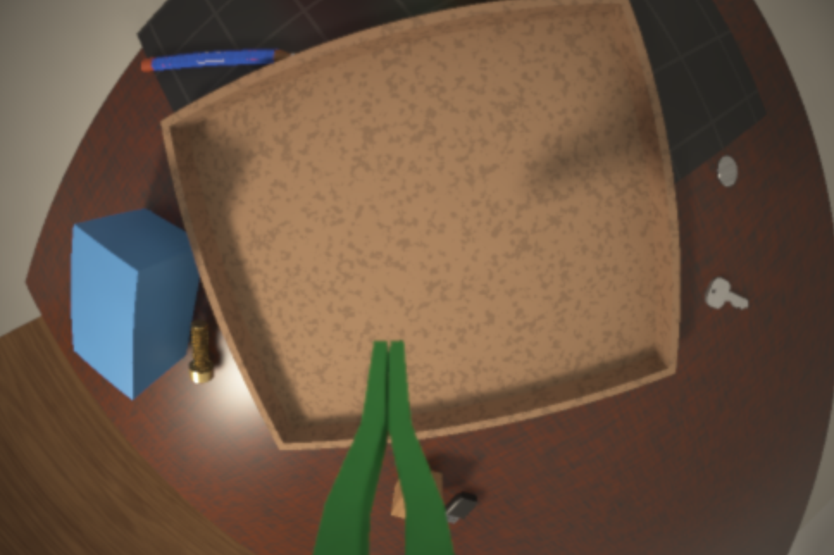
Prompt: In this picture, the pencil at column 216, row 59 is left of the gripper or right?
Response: left

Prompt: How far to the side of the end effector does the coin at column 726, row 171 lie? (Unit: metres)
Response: right by 0.201m

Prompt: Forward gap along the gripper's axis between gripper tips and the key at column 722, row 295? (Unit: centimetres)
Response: about 4.5cm

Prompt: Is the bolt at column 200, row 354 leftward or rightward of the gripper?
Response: left

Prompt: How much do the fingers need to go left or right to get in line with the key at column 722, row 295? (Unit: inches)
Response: right by 8.4in

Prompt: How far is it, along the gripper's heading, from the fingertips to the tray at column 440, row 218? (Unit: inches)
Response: about 3.0in

